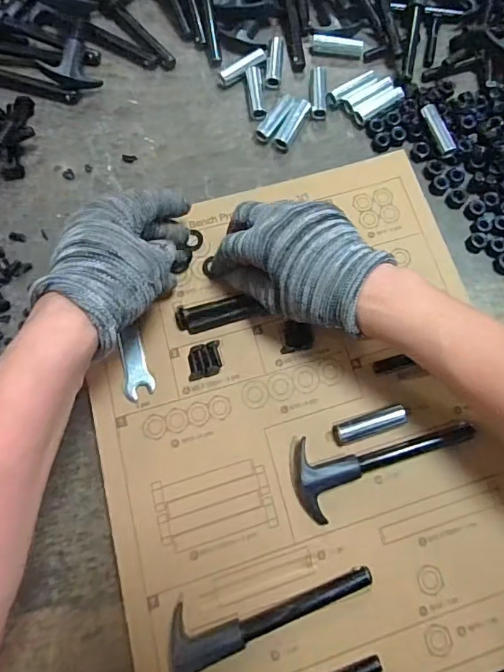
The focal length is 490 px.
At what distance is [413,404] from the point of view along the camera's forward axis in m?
0.37

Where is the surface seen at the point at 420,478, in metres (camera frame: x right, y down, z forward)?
(0.121, 0.100, 0.358)

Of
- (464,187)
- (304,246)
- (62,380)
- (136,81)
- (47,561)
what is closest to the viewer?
(62,380)

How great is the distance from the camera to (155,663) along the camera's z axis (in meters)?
0.34

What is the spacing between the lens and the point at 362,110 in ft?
1.42

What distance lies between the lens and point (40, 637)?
1.193 ft

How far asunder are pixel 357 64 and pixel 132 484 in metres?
0.43

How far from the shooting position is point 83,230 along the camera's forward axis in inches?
11.97

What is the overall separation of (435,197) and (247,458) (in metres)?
0.27

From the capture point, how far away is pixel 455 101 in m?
0.43

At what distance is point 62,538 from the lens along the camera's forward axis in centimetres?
37.8

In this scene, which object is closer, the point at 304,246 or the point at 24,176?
the point at 304,246

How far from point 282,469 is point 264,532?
0.137ft

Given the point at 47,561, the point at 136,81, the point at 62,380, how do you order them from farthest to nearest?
the point at 136,81 → the point at 47,561 → the point at 62,380

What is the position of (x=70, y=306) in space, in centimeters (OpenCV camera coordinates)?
(-10.0, -1.8, 28.3)

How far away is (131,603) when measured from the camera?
0.35 meters

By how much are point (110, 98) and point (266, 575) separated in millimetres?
425

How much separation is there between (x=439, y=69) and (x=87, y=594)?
525 millimetres

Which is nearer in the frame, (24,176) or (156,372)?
(156,372)

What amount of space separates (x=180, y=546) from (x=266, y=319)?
167mm

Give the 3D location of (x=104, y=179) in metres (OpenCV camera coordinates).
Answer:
(-0.131, -0.141, 0.437)

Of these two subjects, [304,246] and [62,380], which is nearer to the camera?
[62,380]

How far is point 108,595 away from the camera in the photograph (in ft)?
1.20
